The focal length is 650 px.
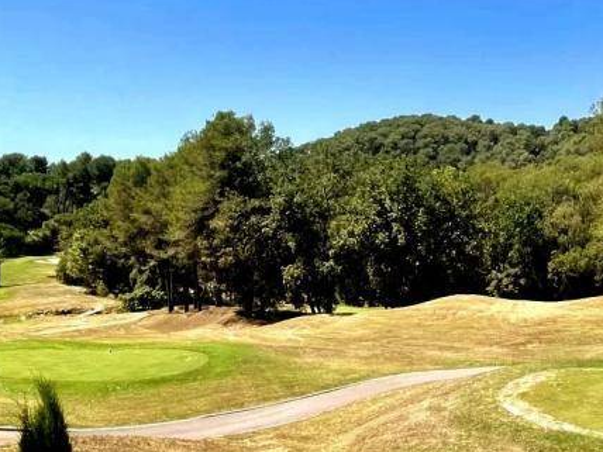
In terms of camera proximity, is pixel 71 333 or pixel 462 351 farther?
pixel 71 333

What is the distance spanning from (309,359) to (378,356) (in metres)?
2.97

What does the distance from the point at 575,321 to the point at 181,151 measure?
35.2m

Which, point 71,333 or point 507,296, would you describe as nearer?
point 71,333

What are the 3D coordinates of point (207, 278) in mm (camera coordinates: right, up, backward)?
(-6313, -3927, -52307)

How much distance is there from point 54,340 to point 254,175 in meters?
17.0

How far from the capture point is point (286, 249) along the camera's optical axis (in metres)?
46.1

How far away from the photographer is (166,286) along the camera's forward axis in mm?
59227

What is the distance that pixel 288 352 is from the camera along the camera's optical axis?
99.4ft

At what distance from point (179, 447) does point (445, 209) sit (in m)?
45.2

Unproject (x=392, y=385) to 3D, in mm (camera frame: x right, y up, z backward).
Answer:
(3460, -5715, -23256)

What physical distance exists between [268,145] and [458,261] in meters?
21.4

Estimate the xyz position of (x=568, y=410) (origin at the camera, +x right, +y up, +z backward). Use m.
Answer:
(6.79, -4.69, -15.38)

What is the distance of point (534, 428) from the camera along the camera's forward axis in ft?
47.9

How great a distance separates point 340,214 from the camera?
55.0 m

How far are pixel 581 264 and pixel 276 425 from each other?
136ft

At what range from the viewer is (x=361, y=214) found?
178 feet

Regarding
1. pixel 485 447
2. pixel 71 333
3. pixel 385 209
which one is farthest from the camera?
pixel 385 209

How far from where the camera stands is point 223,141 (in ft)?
154

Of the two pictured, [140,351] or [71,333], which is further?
[71,333]

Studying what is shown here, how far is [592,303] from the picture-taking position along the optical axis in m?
34.6

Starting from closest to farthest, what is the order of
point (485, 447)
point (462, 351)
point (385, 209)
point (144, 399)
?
point (485, 447), point (144, 399), point (462, 351), point (385, 209)

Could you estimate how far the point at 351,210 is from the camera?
54.9 m
